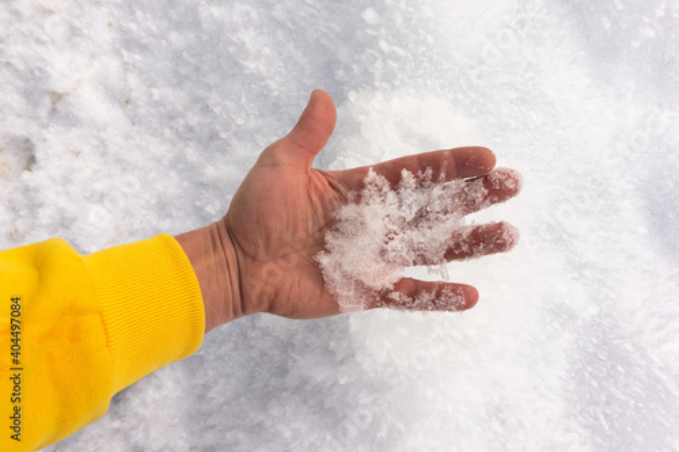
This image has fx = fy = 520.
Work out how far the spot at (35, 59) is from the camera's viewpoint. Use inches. 16.1
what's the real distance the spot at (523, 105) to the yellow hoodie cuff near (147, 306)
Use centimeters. 35.0
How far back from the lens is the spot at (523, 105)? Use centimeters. 46.3
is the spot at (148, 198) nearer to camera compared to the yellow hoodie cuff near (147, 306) no
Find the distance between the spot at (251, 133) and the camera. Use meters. 0.441
